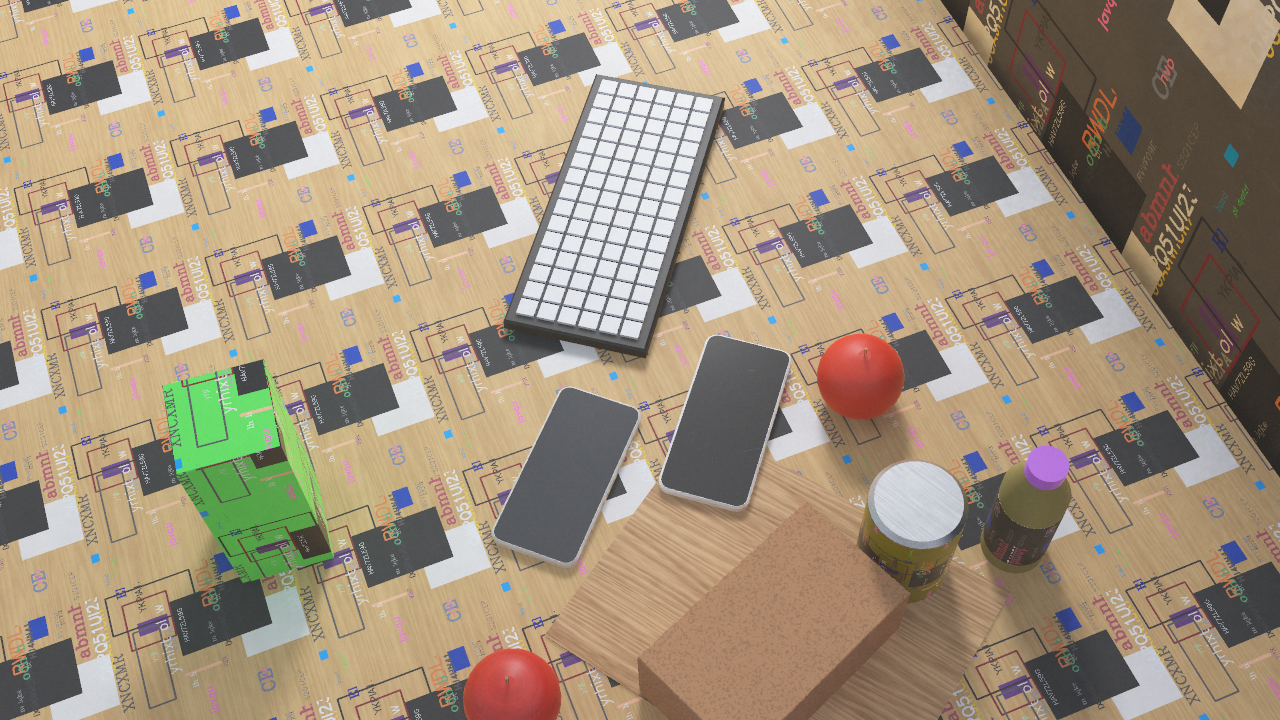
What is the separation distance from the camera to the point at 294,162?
142.5cm

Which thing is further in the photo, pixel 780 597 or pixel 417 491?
pixel 417 491

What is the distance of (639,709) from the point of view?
1132 millimetres

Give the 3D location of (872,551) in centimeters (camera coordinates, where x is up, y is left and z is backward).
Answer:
(-14.5, -17.6, -112.4)

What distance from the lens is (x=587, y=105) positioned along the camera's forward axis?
1.436 meters

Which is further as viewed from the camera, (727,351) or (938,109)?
(938,109)

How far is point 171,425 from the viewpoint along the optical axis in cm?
105.5

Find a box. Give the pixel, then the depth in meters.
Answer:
(247, 470), 1.057 meters

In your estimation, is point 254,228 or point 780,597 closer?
point 780,597

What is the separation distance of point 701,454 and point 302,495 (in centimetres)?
33.0

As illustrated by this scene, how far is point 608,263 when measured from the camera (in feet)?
4.373

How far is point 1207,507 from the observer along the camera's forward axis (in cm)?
121.1

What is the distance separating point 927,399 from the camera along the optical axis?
50.02 inches

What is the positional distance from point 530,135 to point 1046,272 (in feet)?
1.647

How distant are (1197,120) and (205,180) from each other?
2.915 feet

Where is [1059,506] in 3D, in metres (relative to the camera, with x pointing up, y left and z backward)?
(-0.109, -0.311, -1.100)

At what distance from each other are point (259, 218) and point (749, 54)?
0.506 meters

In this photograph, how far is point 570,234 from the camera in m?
1.354
